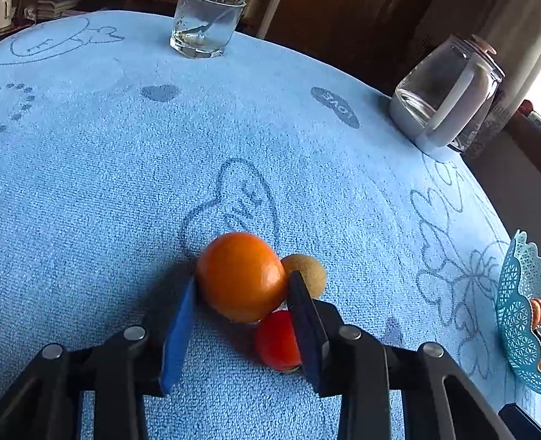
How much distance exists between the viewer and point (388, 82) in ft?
4.54

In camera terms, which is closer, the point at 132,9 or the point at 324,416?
the point at 324,416

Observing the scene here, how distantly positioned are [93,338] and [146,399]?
33 millimetres

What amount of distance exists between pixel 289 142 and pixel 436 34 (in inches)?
58.36

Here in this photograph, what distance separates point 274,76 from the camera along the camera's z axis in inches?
12.06

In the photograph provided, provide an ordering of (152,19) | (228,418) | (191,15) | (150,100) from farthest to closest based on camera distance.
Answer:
(152,19) → (191,15) → (150,100) → (228,418)

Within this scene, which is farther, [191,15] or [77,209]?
[191,15]

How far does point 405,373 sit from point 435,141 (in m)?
0.35

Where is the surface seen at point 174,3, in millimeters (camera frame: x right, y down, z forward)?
(-515, -1235, 1205)

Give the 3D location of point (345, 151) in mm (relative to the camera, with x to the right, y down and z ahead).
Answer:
(72, -64, 258)

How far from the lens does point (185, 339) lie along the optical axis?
9.0cm

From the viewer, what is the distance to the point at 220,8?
0.749 feet

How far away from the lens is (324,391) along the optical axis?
0.228ft

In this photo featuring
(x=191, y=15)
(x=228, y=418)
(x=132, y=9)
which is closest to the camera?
(x=228, y=418)

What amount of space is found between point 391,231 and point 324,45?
1.73 metres

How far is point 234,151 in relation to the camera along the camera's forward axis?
19.2 centimetres

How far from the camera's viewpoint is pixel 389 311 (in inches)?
6.65

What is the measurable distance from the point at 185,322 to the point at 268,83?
0.885 feet

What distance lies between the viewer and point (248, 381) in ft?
0.37

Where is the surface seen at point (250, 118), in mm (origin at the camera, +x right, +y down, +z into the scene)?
(-16, -84, 225)

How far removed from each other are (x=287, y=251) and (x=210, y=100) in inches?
5.61

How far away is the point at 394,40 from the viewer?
1408mm

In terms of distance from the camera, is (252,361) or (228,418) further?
(252,361)
